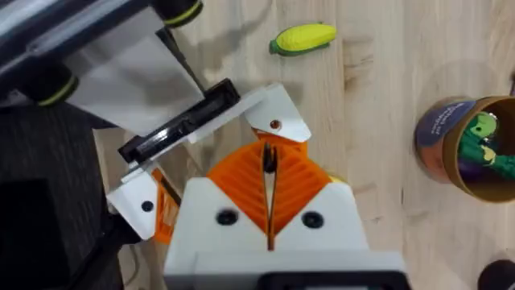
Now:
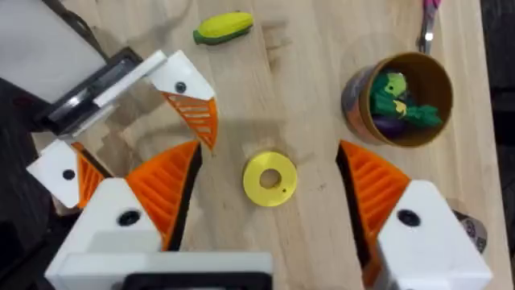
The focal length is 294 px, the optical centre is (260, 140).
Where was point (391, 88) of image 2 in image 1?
[479, 129]
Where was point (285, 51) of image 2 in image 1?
[363, 71]
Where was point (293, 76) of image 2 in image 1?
[367, 99]
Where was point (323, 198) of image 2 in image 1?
[376, 231]
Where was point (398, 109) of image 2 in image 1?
[487, 157]
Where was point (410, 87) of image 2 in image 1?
[500, 130]
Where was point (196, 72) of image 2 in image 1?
[295, 111]
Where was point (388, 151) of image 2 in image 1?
[453, 192]
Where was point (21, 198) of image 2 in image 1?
[58, 161]
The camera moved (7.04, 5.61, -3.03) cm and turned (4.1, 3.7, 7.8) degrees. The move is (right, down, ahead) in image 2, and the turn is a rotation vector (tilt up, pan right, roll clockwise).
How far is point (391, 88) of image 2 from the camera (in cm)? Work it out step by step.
Match in image 1: (479, 129)
Lens distortion: small
Corrected for the turn = (479, 129) rotated by (-4.1, -3.7, -7.8) degrees = (448, 123)
Shift in x = 448 - 391 = 57 px
Pixels from centre = 448 - 260 = 188 px
Depth = (focal length × move right - pixels from centre × move ahead) / shift = (294 × 7.04 - 188 × (-3.03)) / 57 = (2069.76 - (-569.64)) / 57 = 2639.4 / 57 = 46.3 cm
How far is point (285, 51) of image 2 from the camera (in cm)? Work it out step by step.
Match in image 1: (363, 71)
Lens distortion: small
Corrected for the turn = (363, 71) rotated by (-4.1, -3.7, -7.8) degrees = (332, 82)
Shift in x = 332 - 285 = 47 px
Pixels from centre = 332 - 260 = 72 px
Depth = (focal length × move right - pixels from centre × move ahead) / shift = (294 × 7.04 - 72 × (-3.03)) / 47 = (2069.76 - (-218.16)) / 47 = 2287.92 / 47 = 48.7 cm
